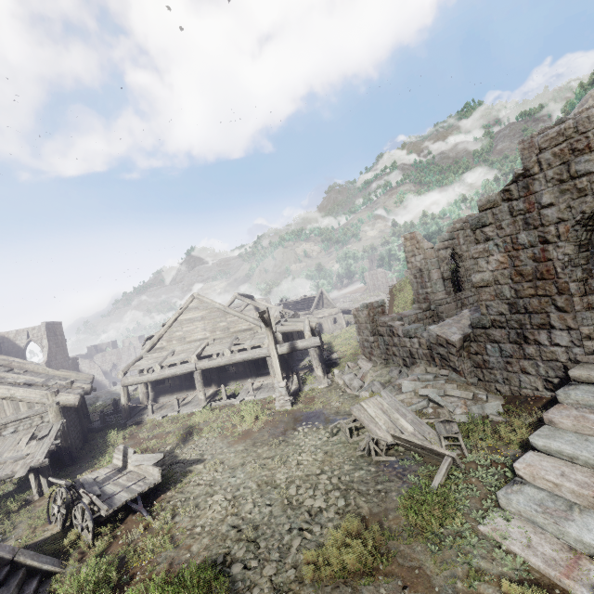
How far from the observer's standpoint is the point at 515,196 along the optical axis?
8516mm

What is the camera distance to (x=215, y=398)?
1712cm

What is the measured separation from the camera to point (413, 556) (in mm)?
5344

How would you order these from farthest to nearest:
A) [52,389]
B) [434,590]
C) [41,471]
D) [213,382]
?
[213,382], [52,389], [41,471], [434,590]

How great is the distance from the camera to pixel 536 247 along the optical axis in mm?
8289

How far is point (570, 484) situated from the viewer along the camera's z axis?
5480mm

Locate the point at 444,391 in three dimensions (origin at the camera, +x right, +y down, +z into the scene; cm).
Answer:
(520, 333, 1050)

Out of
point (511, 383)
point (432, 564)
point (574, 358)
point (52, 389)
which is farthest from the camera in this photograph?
point (52, 389)

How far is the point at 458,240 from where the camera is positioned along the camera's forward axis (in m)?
19.0

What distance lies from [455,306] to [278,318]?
38.3ft

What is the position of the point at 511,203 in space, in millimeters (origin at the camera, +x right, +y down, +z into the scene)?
(6245, -2711, 8633)

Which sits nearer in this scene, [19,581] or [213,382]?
[19,581]

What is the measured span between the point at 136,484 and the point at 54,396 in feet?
25.1

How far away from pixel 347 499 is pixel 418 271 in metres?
13.7

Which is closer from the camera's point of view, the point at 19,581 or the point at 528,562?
the point at 528,562

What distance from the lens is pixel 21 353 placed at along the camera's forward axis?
32.2 meters

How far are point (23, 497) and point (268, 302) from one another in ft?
160

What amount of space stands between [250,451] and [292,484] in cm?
294

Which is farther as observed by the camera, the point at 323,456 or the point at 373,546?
the point at 323,456

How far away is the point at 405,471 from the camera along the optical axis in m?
7.66

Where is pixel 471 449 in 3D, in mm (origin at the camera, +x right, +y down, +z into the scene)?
(4685, 4088, 7953)

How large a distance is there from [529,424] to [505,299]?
3.62 metres

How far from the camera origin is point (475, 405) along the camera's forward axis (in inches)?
387
